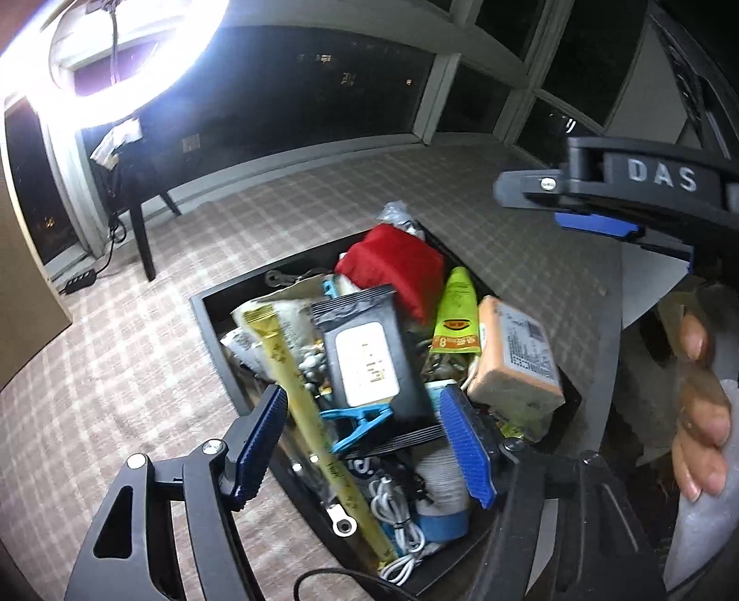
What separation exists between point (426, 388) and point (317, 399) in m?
0.090

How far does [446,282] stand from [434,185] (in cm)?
38.4

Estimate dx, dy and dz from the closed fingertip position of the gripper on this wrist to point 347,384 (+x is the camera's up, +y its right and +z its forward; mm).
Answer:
(-20, -15, 86)

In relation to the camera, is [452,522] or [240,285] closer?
[452,522]

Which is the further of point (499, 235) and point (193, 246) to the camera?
point (499, 235)

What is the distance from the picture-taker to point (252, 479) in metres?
0.068

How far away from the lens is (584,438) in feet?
1.006

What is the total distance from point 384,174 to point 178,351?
1.749ft

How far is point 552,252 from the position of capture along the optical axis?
586 millimetres

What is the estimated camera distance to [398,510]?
18.9 cm

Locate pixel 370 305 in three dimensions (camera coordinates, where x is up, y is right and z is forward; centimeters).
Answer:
(0.9, 0.3, 25.5)

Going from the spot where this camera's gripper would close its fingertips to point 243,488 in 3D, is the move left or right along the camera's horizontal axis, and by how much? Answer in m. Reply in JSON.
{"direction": "left", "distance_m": 0.033}

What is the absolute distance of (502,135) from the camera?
103.3cm

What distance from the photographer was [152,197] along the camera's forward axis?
348mm

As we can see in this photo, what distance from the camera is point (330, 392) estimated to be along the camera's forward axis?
0.227 meters

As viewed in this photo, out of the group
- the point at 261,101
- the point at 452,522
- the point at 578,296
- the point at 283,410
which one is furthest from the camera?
the point at 578,296

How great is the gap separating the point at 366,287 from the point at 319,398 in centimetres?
11.7

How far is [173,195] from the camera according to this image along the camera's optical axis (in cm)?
37.0

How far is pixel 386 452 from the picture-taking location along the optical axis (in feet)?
0.628

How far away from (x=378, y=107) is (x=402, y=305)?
1.952ft

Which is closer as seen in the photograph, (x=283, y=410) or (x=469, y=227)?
(x=283, y=410)

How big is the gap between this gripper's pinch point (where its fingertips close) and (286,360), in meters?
0.076

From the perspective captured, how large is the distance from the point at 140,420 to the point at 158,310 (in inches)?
5.32

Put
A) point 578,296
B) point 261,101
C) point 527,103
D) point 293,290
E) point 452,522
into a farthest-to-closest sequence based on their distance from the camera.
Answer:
point 527,103, point 578,296, point 261,101, point 293,290, point 452,522

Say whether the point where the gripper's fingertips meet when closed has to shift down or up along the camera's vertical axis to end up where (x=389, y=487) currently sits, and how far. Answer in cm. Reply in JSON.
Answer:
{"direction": "down", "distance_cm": 10.0}

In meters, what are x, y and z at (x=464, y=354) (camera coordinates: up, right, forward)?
(-0.039, 0.096, 0.264)

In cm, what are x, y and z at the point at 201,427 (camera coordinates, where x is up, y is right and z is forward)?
(-10.8, -16.1, 22.4)
